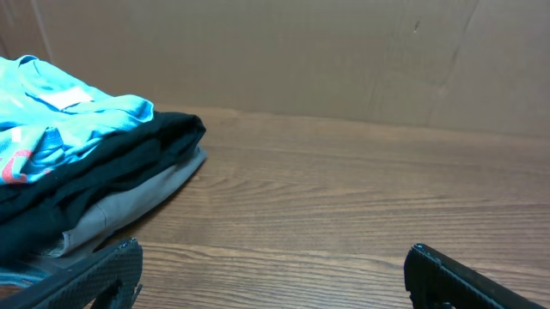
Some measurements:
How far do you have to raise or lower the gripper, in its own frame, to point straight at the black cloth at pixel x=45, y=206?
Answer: 5.5 cm down.
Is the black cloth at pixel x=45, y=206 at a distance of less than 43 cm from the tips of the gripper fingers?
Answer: Yes.
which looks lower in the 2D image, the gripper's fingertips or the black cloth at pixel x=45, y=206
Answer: The gripper's fingertips.
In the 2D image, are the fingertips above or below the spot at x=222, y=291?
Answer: Above.
